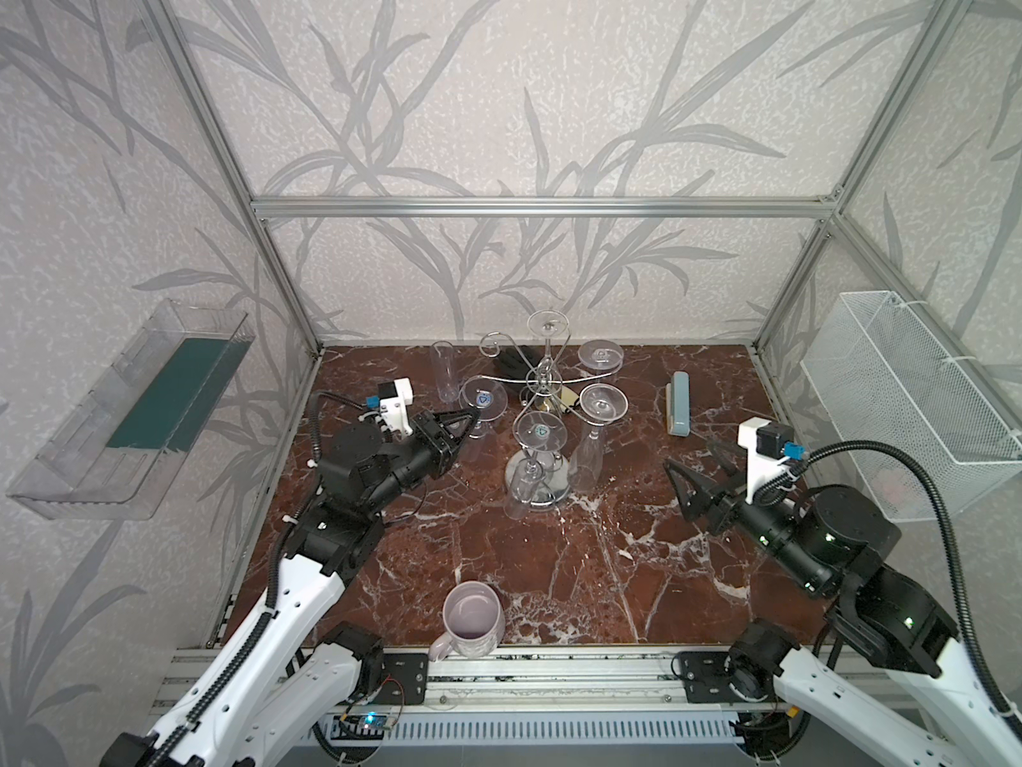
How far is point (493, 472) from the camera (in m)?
1.00
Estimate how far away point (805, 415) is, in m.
1.12
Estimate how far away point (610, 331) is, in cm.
126.4
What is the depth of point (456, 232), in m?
1.04
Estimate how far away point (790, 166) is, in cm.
92.7
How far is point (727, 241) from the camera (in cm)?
106.4
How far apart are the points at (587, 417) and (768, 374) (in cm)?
80.1
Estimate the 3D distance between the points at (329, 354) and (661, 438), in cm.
85.3
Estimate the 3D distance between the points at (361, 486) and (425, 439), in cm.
10.3
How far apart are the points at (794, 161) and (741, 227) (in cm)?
15.4
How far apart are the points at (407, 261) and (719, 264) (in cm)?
73.3
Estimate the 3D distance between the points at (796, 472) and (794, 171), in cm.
72.8
